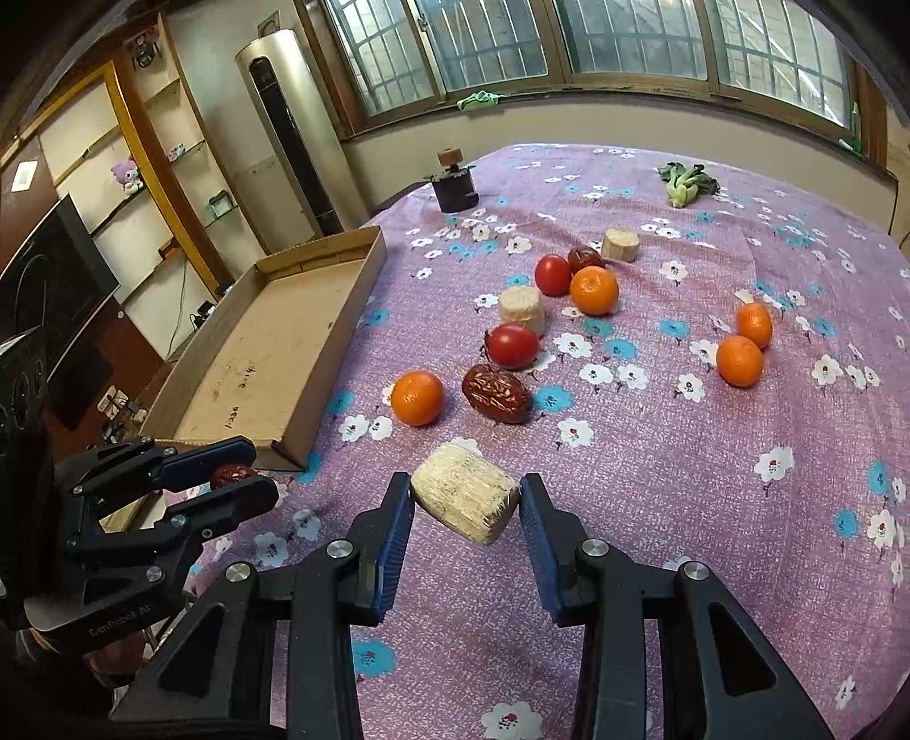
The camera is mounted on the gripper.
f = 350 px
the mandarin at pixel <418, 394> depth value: 0.21 meters
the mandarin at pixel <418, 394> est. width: 0.03 meters
